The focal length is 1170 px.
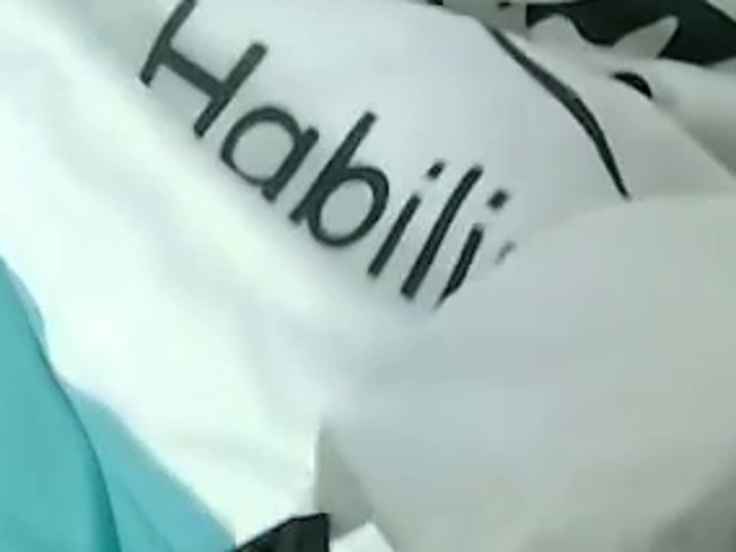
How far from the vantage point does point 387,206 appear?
160mm

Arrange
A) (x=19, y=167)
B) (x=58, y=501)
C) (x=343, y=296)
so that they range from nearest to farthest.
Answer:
(x=343, y=296), (x=19, y=167), (x=58, y=501)

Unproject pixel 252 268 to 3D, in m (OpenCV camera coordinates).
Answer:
(-0.016, -0.001, 0.162)

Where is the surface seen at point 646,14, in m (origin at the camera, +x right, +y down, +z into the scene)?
(0.044, -0.041, 0.186)

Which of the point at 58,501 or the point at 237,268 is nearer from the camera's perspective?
the point at 237,268

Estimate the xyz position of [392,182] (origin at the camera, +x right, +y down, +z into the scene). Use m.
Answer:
(0.003, -0.013, 0.161)

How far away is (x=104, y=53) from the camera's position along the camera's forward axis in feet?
0.581

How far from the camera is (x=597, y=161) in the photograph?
156mm

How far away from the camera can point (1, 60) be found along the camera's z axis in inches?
7.17

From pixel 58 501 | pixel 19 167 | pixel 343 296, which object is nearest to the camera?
pixel 343 296

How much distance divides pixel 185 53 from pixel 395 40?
32mm

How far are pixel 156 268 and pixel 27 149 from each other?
0.100ft

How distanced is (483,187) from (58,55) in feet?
0.222

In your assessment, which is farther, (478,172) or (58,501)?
(58,501)

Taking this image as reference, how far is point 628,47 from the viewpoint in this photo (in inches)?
7.32

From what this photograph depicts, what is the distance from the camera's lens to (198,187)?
16.7cm

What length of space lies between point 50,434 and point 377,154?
8.9 centimetres

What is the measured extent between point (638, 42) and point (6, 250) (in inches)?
4.17

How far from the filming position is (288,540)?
0.392 feet

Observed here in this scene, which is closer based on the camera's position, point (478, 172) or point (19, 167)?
point (478, 172)

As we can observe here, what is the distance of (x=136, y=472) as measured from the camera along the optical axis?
20.8 cm

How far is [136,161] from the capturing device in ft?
0.564

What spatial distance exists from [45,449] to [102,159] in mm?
65
